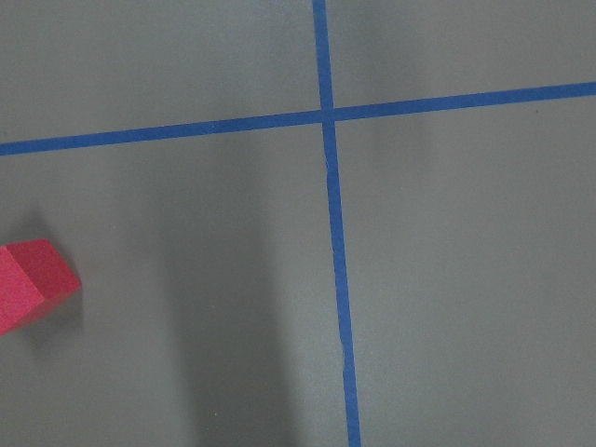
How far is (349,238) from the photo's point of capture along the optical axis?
346mm

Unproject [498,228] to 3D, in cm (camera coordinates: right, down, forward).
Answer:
(15.8, 0.5, 33.9)

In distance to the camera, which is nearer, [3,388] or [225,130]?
[225,130]

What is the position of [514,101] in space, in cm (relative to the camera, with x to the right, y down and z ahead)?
(16.7, -9.3, 33.2)

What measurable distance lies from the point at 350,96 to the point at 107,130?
0.200 meters

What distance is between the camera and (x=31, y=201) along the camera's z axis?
359mm

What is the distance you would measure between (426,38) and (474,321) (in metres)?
0.227

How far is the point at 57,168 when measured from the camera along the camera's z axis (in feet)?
1.170

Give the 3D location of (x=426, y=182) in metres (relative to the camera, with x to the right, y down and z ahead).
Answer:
(0.101, -0.031, 0.340)

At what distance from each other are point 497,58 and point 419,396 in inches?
10.82

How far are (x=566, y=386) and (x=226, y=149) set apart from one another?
33.3 cm

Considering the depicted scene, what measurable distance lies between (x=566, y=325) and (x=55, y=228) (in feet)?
1.391

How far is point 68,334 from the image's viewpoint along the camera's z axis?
0.364 metres

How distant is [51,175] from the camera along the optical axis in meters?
0.357

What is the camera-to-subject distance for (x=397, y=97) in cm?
33.7

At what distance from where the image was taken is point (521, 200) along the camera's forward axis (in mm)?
337

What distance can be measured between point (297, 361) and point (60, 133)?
0.271 m

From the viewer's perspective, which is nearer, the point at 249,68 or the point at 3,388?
the point at 249,68

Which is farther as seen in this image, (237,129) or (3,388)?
(3,388)

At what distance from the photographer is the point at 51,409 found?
1.210ft

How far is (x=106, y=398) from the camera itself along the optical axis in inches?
14.38
